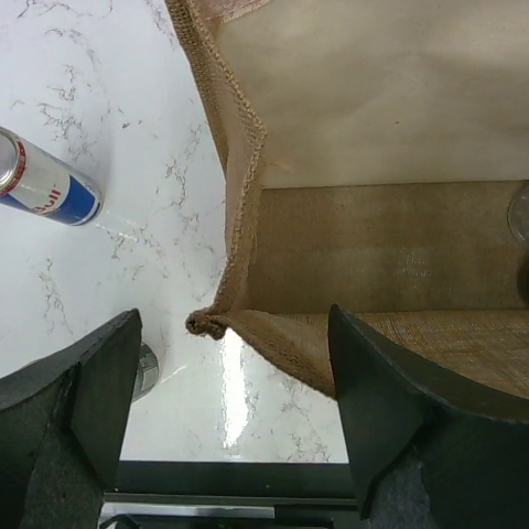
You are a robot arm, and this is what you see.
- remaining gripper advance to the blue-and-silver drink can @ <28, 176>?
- Approx. 6.6 in.
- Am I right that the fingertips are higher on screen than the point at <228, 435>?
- Yes.
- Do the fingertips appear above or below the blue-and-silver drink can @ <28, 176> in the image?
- The fingertips appear below the blue-and-silver drink can @ <28, 176> in the image.
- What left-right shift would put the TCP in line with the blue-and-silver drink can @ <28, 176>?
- For the blue-and-silver drink can @ <28, 176>: 5.9 in left.
